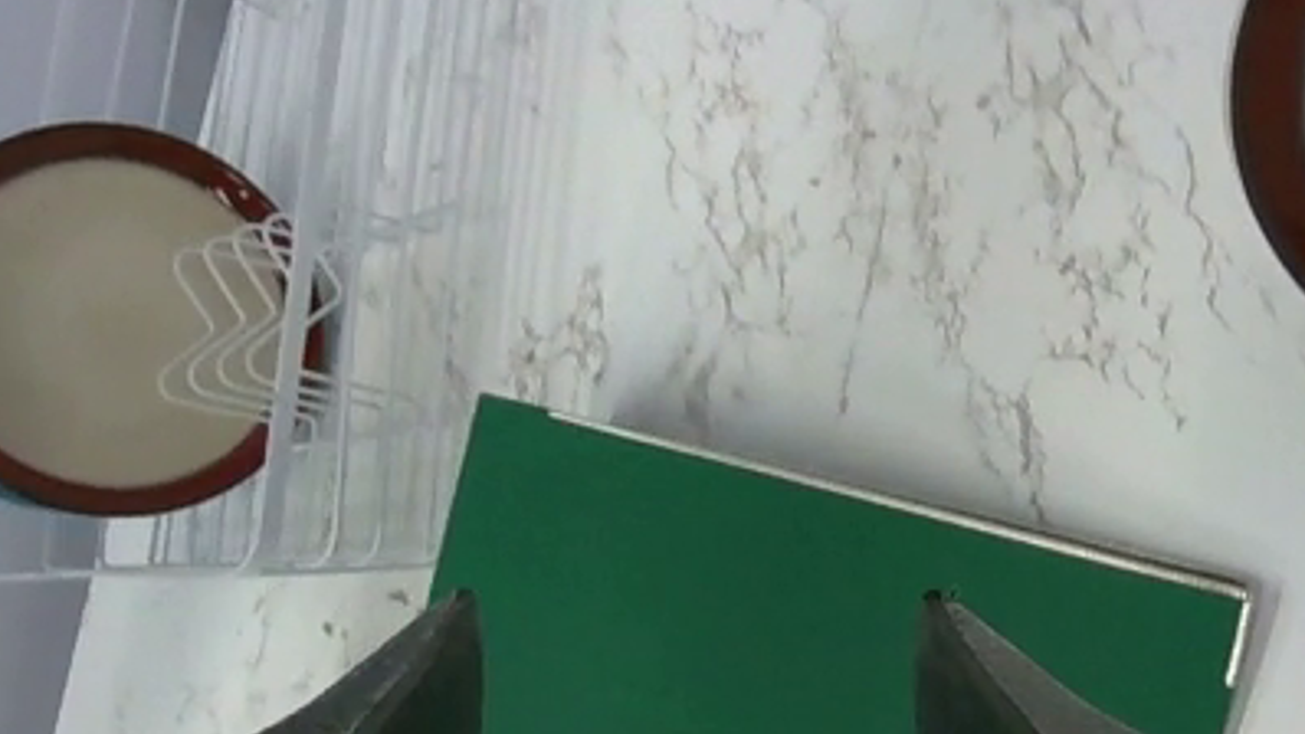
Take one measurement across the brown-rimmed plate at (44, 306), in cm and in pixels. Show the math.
Actual size ≈ 19.5 cm
Edge pixels: (71, 508), (87, 125)
Size in pixels = √((87 − 71)² + (508 − 125)²) = 383 px
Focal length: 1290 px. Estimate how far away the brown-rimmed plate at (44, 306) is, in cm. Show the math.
Distance = focal length × actual size / size in pixels = 1290 × 19.5 / 383 = 65.7 cm
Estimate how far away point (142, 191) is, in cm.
66.9
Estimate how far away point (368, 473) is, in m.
0.670
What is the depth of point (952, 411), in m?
0.445
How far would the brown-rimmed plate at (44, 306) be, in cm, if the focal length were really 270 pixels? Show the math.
Distance = focal length × actual size / size in pixels = 270 × 19.5 / 383 = 13.7 cm
